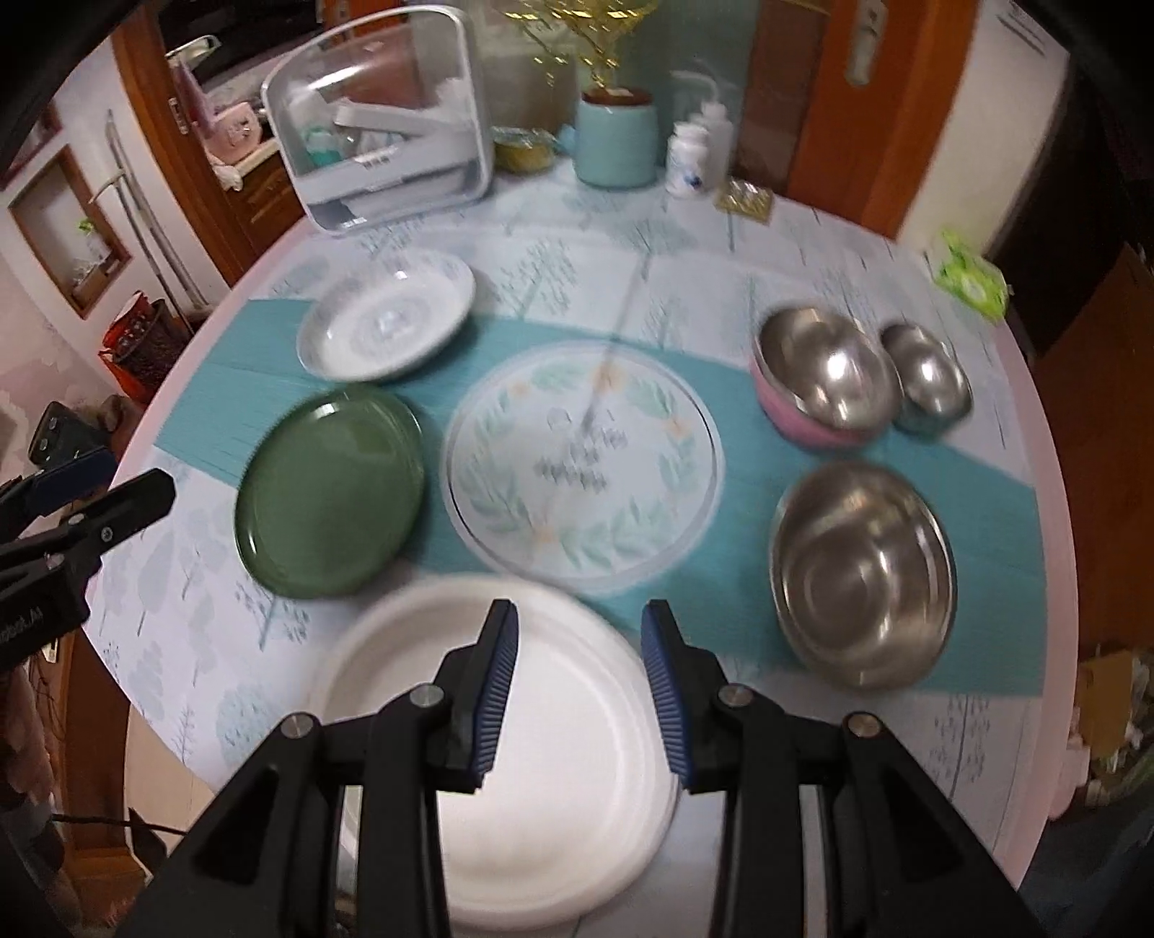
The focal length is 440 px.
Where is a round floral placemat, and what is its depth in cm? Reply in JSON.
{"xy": [580, 462], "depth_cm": 30.7}
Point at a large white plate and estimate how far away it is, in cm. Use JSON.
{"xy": [520, 751], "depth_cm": 22.6}
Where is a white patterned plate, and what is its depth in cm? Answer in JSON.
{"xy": [385, 325], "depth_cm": 36.5}
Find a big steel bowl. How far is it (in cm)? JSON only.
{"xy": [862, 569], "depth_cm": 26.5}
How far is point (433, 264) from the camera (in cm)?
37.9
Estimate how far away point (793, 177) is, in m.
0.465
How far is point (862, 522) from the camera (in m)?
0.262
